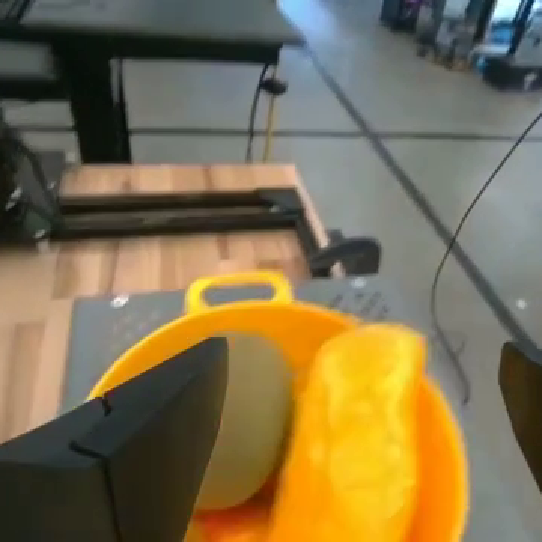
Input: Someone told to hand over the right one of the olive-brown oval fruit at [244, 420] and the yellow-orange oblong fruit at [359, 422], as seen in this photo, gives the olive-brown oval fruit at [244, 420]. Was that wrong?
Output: yes
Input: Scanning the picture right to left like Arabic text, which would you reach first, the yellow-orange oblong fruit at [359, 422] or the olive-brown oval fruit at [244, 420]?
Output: the yellow-orange oblong fruit
